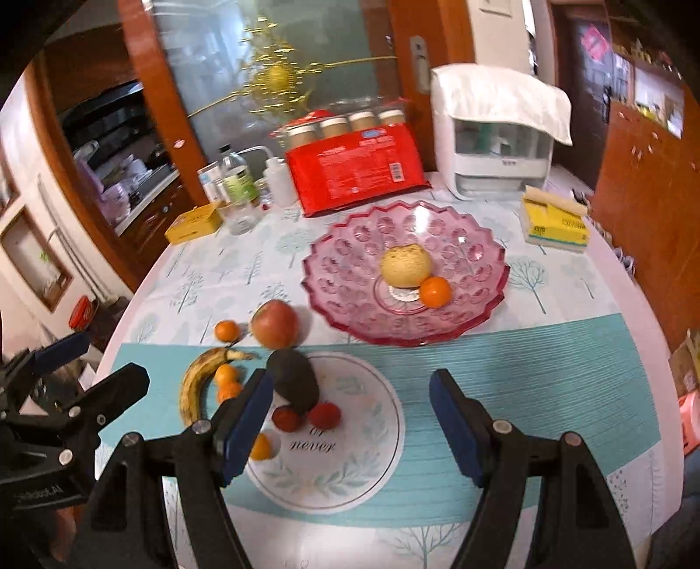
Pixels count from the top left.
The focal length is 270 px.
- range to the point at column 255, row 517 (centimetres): 21.7
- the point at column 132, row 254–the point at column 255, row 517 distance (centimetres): 150.4
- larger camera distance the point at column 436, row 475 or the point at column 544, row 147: point at column 544, row 147
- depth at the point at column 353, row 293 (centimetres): 38.5
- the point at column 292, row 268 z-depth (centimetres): 47.5
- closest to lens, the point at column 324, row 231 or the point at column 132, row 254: point at column 324, row 231
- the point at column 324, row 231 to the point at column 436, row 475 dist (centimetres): 46.7
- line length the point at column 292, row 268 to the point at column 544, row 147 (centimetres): 58.9
